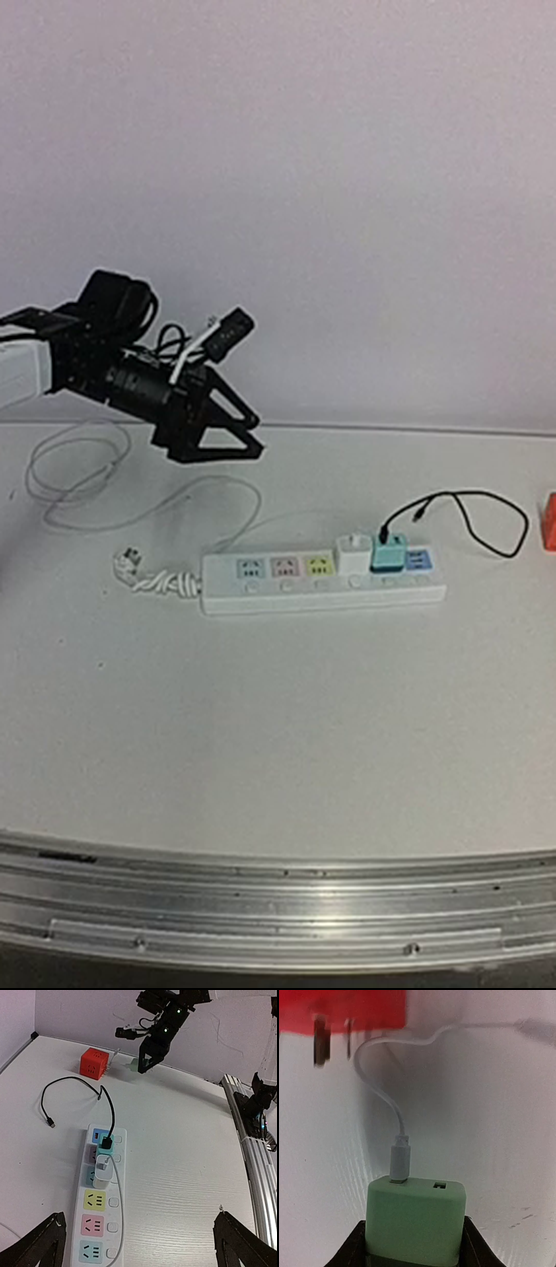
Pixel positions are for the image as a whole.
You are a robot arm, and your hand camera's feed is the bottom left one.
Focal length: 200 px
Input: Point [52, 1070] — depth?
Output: Somewhere near 49.0 centimetres.
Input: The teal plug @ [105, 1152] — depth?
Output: Somewhere near 30.1 centimetres.
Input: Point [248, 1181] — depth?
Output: Somewhere near 44.2 centimetres.
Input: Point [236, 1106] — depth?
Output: Somewhere near 60.2 centimetres.
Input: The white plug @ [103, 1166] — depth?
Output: Somewhere near 28.6 centimetres.
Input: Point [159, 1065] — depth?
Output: Somewhere near 64.1 centimetres.
